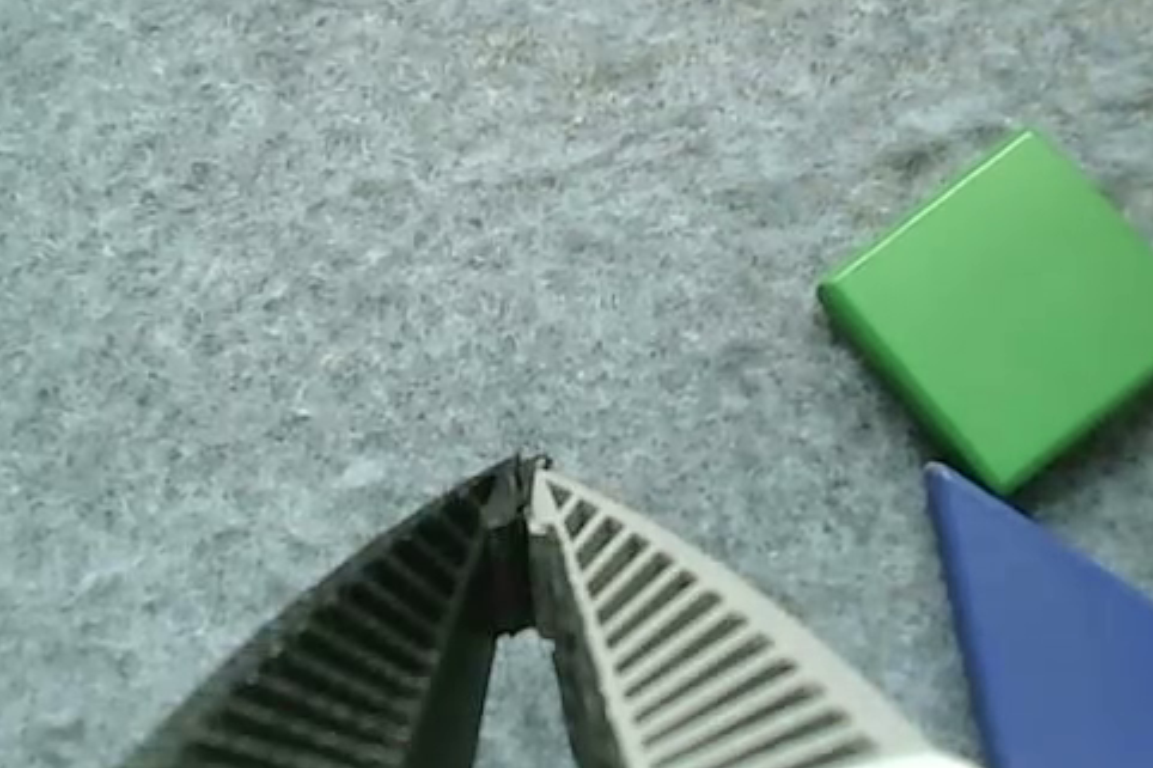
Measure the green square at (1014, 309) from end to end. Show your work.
Physical size ≈ 3.5 cm
Edges: (903, 396), (1126, 222)
Apparent size = √((1126 - 903)² + (396 - 222)²) = 283 px
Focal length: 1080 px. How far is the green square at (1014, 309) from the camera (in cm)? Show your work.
Distance = focal length × physical size / apparent size = 1080 × 3.5 / 283 = 13.4 cm
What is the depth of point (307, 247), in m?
0.165
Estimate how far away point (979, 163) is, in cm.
14.0
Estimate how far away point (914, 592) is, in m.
0.138
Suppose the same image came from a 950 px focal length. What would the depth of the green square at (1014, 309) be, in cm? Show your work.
Distance = focal length × physical size / apparent size = 950 × 3.5 / 283 = 11.7 cm
